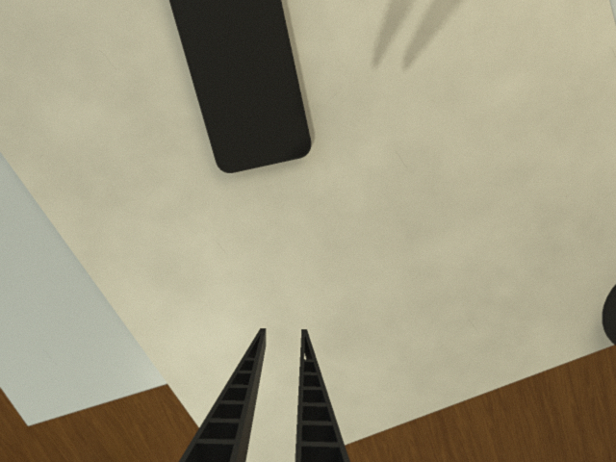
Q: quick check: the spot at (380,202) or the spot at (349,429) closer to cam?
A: The spot at (380,202), I think.
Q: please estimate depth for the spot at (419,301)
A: Estimated at 13 in.
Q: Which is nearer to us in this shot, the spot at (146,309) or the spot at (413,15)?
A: Should be the spot at (413,15).
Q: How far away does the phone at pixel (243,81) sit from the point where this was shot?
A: Close to 11 in.
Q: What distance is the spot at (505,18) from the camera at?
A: Around 10 in.
